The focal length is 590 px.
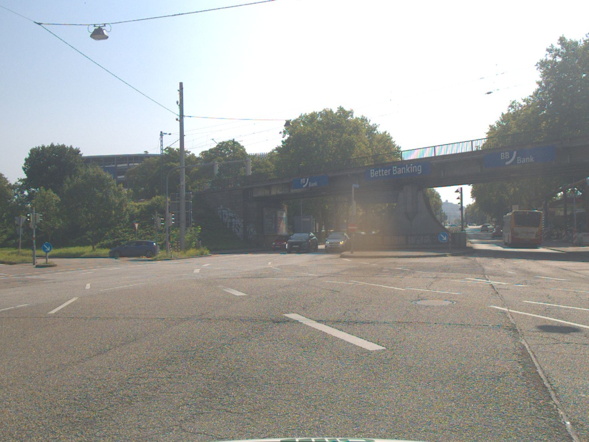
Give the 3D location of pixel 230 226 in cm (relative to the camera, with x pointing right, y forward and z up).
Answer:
(-699, 6535, -55)

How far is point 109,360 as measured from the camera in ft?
22.1

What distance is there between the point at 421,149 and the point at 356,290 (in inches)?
1315

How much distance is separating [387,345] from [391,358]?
2.10ft

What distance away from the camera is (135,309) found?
1099cm

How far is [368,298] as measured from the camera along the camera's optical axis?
1150 centimetres

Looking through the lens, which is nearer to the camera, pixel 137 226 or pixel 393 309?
pixel 393 309

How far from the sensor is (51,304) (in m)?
12.6

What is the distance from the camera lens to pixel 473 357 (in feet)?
20.9

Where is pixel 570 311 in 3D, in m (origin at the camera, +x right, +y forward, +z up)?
(4.54, 9.77, -1.41)

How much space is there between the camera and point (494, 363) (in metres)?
6.19

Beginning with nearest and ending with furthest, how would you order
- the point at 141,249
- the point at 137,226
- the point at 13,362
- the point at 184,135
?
the point at 13,362
the point at 184,135
the point at 141,249
the point at 137,226

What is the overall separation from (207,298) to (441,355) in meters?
6.83

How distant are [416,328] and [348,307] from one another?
7.55ft

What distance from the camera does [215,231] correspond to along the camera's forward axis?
64562mm

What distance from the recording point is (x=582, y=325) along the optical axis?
8360 mm

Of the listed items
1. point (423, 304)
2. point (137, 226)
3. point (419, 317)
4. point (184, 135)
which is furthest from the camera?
point (137, 226)

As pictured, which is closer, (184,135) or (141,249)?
(184,135)

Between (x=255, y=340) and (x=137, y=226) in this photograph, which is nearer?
(x=255, y=340)

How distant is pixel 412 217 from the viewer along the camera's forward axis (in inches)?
1836

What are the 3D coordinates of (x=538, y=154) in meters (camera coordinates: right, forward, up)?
(15.37, 37.46, 4.01)

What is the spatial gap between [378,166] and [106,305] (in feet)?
131

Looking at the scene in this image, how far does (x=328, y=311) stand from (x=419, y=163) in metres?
36.4
